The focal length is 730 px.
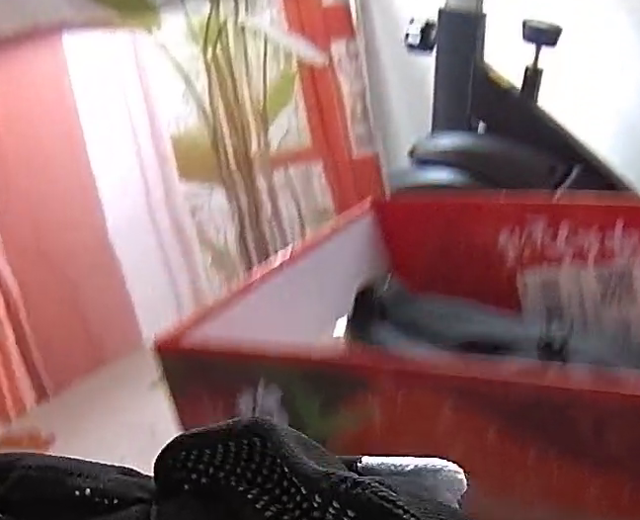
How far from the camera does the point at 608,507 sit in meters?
0.25

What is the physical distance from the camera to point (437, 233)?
1.682 ft

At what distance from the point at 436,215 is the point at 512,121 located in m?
0.54

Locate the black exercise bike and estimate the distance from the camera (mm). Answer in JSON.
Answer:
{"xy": [498, 125], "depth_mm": 1004}

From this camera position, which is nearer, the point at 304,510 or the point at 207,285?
the point at 304,510

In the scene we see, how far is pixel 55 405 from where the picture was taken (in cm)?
62.7

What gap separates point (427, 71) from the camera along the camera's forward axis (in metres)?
1.34

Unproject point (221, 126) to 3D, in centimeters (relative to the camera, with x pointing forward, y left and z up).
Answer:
(80.2, 10.7, 14.9)

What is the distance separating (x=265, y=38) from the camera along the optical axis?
83.5 cm

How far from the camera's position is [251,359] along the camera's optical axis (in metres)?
0.32

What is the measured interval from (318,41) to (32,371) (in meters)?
0.52

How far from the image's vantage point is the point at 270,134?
85.2 cm

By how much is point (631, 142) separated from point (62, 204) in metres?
0.91

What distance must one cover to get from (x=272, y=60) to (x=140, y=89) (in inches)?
7.34

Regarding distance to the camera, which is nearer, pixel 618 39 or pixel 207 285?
pixel 207 285

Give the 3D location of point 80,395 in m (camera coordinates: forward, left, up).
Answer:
(0.640, 0.218, -0.116)

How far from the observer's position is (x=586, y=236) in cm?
45.6
